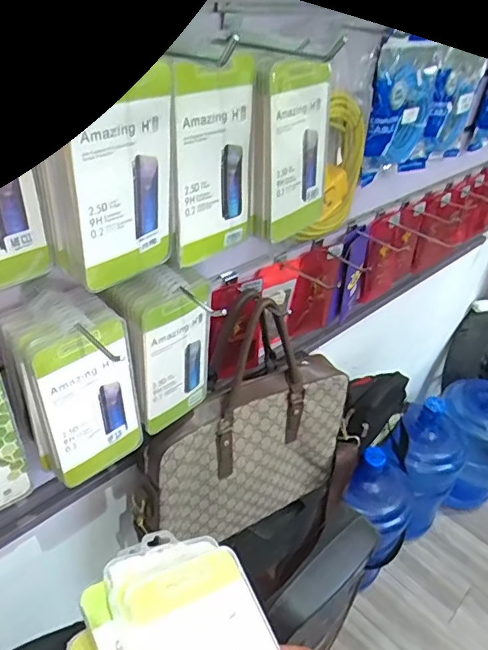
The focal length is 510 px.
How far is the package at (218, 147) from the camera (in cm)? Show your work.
Edge pixels: (189, 61), (191, 266)
Actual size ~ 18.2 cm
Size in the image = sqrt((191 - 189)**2 + (266 - 61)**2) = 205 px
Distance = focal length * actual size / size in the image = 510 * 18.2 / 205 = 45.3 cm
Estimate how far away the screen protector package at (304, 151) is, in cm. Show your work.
Edge pixels: (299, 59), (299, 232)
Actual size ~ 17.1 cm
Size in the image = 232 - 59 = 173 px
Distance = focal length * actual size / size in the image = 510 * 17.1 / 173 = 50.4 cm
